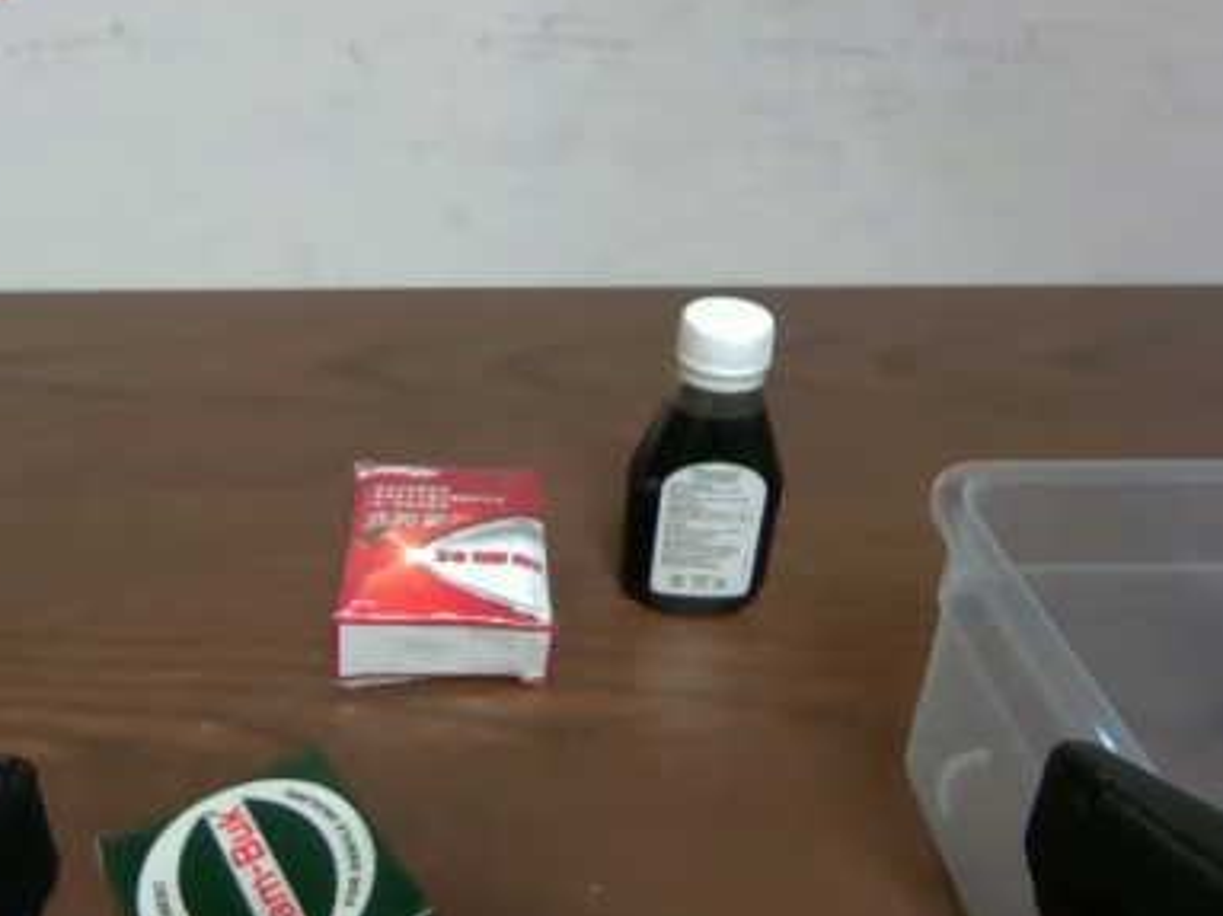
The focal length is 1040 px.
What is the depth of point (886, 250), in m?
0.623
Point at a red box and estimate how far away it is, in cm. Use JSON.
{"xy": [448, 560], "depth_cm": 34.4}
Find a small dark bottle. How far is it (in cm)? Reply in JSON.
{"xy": [704, 467], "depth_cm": 34.1}
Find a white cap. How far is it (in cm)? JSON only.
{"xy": [723, 323], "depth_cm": 32.7}
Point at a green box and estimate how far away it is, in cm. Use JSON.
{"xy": [276, 911], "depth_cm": 23.9}
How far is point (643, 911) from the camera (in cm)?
27.2
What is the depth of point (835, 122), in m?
0.581
